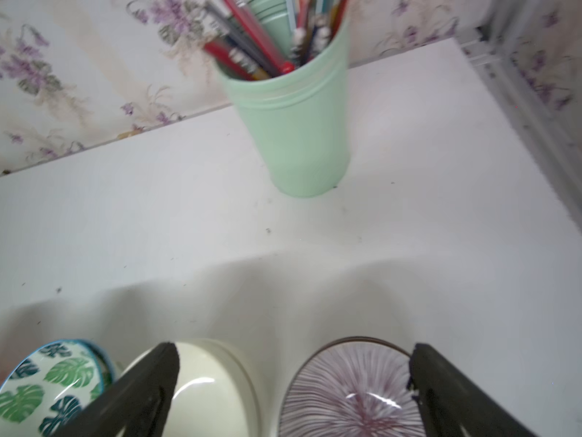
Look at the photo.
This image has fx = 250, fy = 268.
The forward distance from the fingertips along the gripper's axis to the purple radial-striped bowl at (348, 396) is 5.2 cm.
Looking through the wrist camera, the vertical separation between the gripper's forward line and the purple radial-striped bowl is 11.7 cm down.
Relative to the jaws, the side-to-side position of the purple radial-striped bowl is 4.6 cm to the right.
